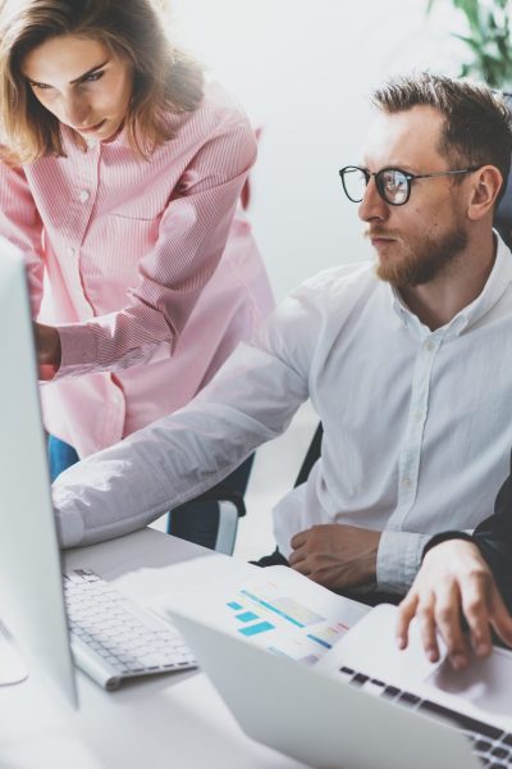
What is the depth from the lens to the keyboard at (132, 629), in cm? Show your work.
Edges: (73, 659), (195, 659)
True size across the line of sight: about 12.5 cm
Apparent size = 195 - 73 = 122 px
Focal length: about 1030 px
Distance = focal length * true size / apparent size = 1030 * 12.5 / 122 = 105.5 cm
